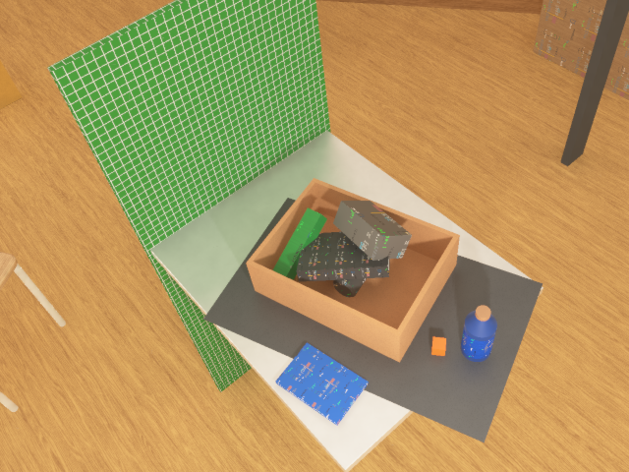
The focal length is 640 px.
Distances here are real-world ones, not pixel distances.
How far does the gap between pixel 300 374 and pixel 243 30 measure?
0.80 m

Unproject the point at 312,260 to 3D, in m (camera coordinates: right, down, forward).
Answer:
(-0.006, 0.056, 1.479)

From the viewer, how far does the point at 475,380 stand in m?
1.38

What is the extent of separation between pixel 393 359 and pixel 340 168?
1.998 ft

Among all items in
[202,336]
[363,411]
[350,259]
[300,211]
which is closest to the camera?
[363,411]

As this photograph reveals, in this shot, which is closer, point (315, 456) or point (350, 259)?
point (350, 259)

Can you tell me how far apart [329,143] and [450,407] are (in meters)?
0.86

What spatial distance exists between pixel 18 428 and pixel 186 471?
694mm

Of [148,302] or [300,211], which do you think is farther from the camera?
[148,302]

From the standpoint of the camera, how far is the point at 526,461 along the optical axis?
2.13 meters

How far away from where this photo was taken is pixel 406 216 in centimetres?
151.7

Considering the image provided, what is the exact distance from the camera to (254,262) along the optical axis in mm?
1482

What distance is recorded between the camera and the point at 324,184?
63.29 inches

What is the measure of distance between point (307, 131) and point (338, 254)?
0.51 m

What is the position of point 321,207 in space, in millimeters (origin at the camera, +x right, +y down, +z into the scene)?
(20, -74, 1687)

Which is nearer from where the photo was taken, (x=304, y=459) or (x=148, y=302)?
(x=304, y=459)

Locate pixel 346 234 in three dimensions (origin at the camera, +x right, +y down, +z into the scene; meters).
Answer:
(0.075, -0.003, 1.492)

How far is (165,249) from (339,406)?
2.120 feet

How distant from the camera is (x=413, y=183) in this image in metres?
2.93

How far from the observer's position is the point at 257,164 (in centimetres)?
178.0

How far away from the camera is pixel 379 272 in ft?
4.69

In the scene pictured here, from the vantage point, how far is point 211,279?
5.289 ft

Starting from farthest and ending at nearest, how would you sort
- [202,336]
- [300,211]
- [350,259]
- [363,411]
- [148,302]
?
[148,302] > [202,336] > [300,211] > [350,259] > [363,411]
